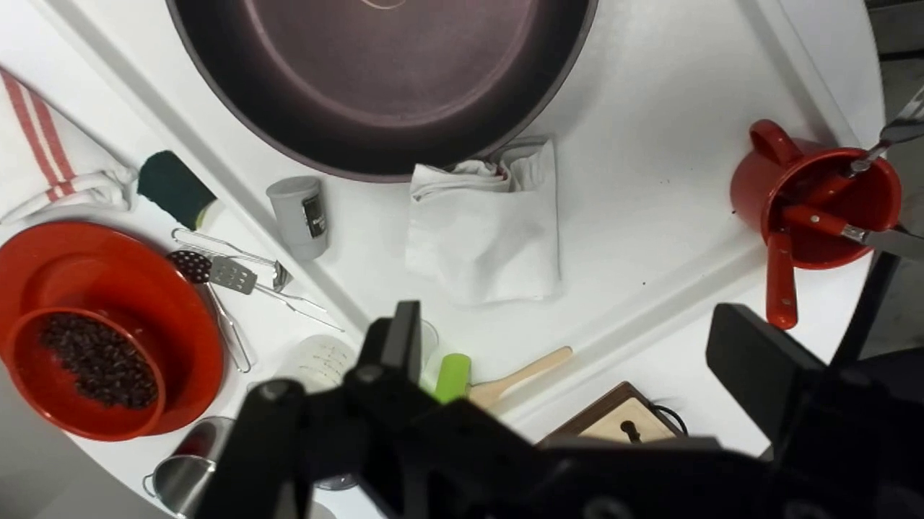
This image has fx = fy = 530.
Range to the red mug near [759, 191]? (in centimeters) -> approx. 39.4 centimeters
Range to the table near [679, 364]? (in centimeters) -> approx. 51.9 centimeters
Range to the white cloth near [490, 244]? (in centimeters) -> approx. 41.9 centimeters
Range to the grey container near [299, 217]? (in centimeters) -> approx. 46.8 centimeters
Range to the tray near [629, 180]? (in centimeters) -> approx. 45.8 centimeters
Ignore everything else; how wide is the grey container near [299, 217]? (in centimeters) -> approx. 4.3 centimeters
